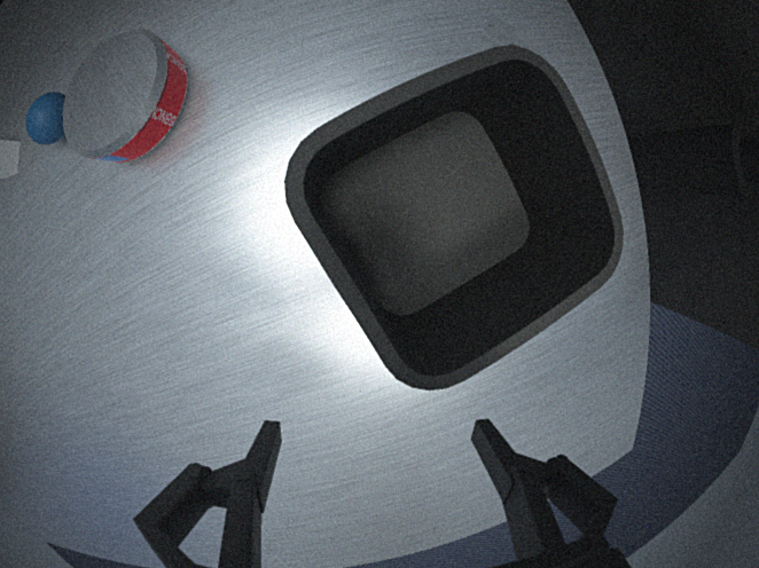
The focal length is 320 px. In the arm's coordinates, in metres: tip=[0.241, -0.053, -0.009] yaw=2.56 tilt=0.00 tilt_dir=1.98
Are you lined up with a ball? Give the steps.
Ball: at (46, 118)
Where the gripper would land: (366, 344)
Error right in the picture ~ -0.214 m
Error up in the picture ~ 0.157 m
Picture right, in the arm's axes = (cos(yaw), sin(yaw)) = (cos(2.56), sin(2.56)) = (-0.836, 0.549)
Picture up, in the arm's axes = (-sin(yaw), cos(yaw)) = (-0.549, -0.836)
Move = error right * picture right + error up * picture up = -0.214 * (-0.836, 0.549) + 0.157 * (-0.549, -0.836) = (0.093, -0.249) m
Target = tip + move = (0.241, -0.053) + (0.093, -0.249) = (0.334, -0.302) m
Distance to move = sqrt(0.093**2 + (-0.249)**2) = 0.266 m
Lined up (within 0.02 m)? 0.266 >= 0.02, so no
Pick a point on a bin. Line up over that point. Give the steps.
Bin: at (458, 213)
Where the gripper would land: (366, 344)
Error right in the picture ~ 0.050 m
Error up in the picture ~ 0.082 m
Picture right, in the arm's axes = (cos(yaw), sin(yaw)) = (cos(2.56), sin(2.56)) = (-0.836, 0.549)
Picture up, in the arm's axes = (-sin(yaw), cos(yaw)) = (-0.549, -0.836)
Move = error right * picture right + error up * picture up = 0.050 * (-0.836, 0.549) + 0.082 * (-0.549, -0.836) = (-0.087, -0.041) m
Target = tip + move = (0.241, -0.053) + (-0.087, -0.041) = (0.154, -0.094) m
Distance to move = sqrt((-0.087)**2 + (-0.041)**2) = 0.096 m
Lined up to begin with (within 0.02 m)? 0.096 >= 0.02, so no
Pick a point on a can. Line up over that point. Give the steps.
Can: at (124, 96)
Where the gripper would land: (366, 344)
Error right in the picture ~ -0.137 m
Error up in the picture ~ 0.150 m
Picture right, in the arm's axes = (cos(yaw), sin(yaw)) = (cos(2.56), sin(2.56)) = (-0.836, 0.549)
Picture up, in the arm's axes = (-sin(yaw), cos(yaw)) = (-0.549, -0.836)
Move = error right * picture right + error up * picture up = -0.137 * (-0.836, 0.549) + 0.150 * (-0.549, -0.836) = (0.032, -0.201) m
Target = tip + move = (0.241, -0.053) + (0.032, -0.201) = (0.273, -0.254) m
Distance to move = sqrt(0.032**2 + (-0.201)**2) = 0.204 m
Lined up to begin with (within 0.02 m)? 0.204 >= 0.02, so no
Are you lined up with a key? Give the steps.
Key: at (503, 33)
Where the gripper would land: (366, 344)
Error right in the picture ~ 0.086 m
Error up in the picture ~ 0.210 m
Picture right, in the arm's axes = (cos(yaw), sin(yaw)) = (cos(2.56), sin(2.56)) = (-0.836, 0.549)
Picture up, in the arm's axes = (-sin(yaw), cos(yaw)) = (-0.549, -0.836)
Move = error right * picture right + error up * picture up = 0.086 * (-0.836, 0.549) + 0.210 * (-0.549, -0.836) = (-0.187, -0.128) m
Target = tip + move = (0.241, -0.053) + (-0.187, -0.128) = (0.054, -0.181) m
Distance to move = sqrt((-0.187)**2 + (-0.128)**2) = 0.227 m
Lined up (within 0.02 m)? 0.227 >= 0.02, so no
